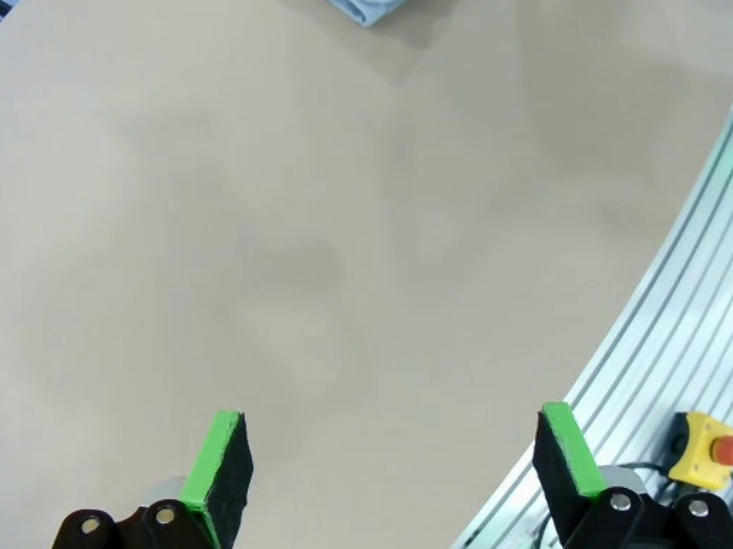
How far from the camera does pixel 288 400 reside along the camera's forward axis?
35.7 centimetres

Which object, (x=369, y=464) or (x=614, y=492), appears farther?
(x=369, y=464)

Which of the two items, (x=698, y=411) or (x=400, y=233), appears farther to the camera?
(x=698, y=411)

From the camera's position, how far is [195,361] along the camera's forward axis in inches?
13.91

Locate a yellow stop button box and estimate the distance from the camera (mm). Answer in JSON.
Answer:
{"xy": [716, 452], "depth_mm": 445}

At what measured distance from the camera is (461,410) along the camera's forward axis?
0.366 m

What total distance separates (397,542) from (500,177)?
28.9 centimetres

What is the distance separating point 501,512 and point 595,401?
0.517 feet

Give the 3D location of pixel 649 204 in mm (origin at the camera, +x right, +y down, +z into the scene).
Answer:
(238, -60, 388)

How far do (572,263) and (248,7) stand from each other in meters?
0.329

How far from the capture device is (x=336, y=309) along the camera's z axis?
0.363 metres

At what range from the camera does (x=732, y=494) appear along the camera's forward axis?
52.2cm

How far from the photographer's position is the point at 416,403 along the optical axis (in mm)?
364

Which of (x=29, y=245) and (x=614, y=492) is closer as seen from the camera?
(x=614, y=492)

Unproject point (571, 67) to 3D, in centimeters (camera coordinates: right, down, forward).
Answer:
(17.1, -17.6, 38.9)

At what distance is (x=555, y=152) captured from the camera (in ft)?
1.258

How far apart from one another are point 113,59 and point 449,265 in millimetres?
315

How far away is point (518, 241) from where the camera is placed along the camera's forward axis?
376 millimetres
